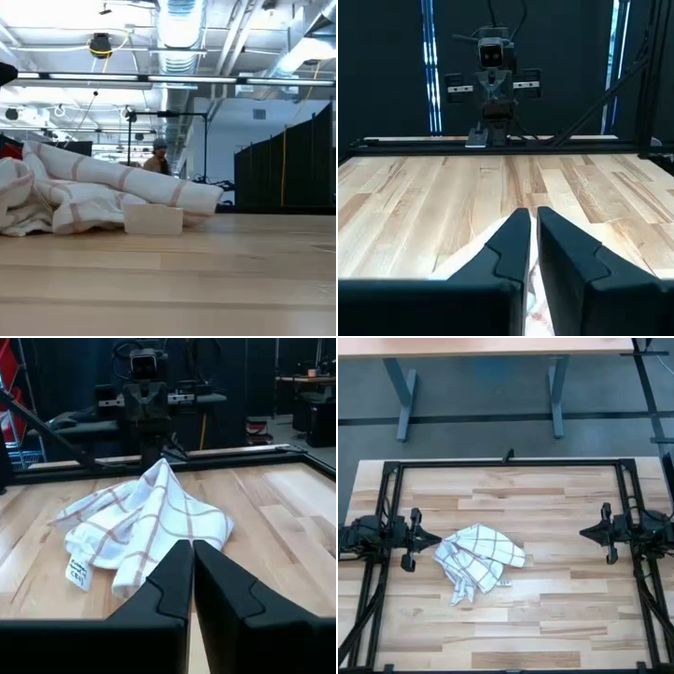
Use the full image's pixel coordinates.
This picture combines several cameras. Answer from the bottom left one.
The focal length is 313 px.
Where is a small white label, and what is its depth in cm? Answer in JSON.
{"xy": [78, 573], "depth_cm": 38.8}
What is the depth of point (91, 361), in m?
2.32
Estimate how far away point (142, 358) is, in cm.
54.4
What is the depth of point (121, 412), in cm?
57.5
